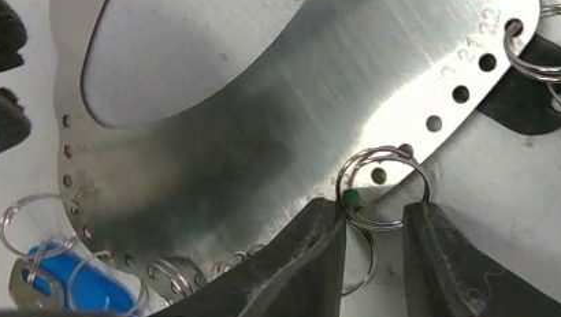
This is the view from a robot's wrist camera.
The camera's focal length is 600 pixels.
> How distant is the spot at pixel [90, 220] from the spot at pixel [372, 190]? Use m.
It's about 0.099 metres.
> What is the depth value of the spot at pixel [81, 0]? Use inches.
Approximately 7.6 inches.
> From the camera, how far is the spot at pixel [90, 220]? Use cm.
It's 20.4 centimetres away.
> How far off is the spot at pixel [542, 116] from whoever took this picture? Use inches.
That's 5.1 inches.
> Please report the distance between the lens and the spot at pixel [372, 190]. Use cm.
Close to 15.2 centimetres.
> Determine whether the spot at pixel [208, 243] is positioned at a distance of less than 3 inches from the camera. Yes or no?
no
